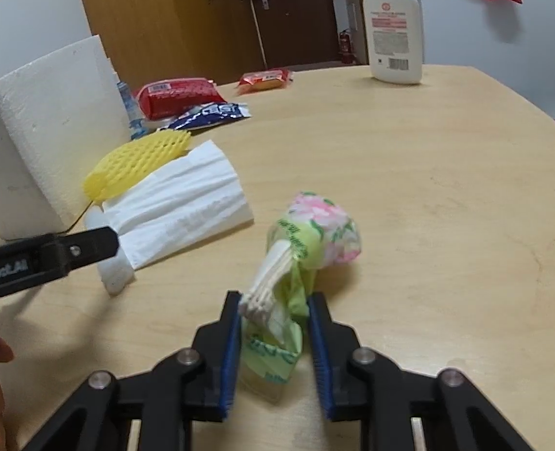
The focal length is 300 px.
Next: depth of the surface at (85, 127) minus depth of the green flowered tissue pack @ (312, 233). (in centimeters)
Approximately 14.5cm.
Estimate the distance from the camera to the white lotion bottle @ (393, 35). (in centimeters)
Approximately 31.2cm.
Tell me how far into the scene the table @ (468, 233) sits, measured from the camera. (in centimeters)
Approximately 15.2cm.
Which one is farther, camera-wise: the surface at (221, 224) or the surface at (374, 12)?
The surface at (374, 12).
